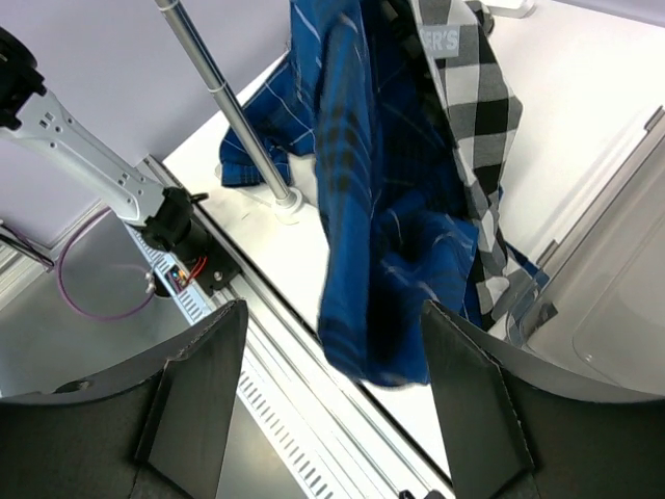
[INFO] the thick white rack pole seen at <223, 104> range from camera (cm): 48.4
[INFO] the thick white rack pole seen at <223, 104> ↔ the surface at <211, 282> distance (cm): 29.2
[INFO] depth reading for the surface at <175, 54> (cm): 79.6
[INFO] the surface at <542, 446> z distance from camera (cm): 6.2
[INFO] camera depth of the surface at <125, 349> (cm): 66.5
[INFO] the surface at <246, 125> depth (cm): 51.9
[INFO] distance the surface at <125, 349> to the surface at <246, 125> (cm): 42.4
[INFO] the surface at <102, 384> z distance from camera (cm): 7.3
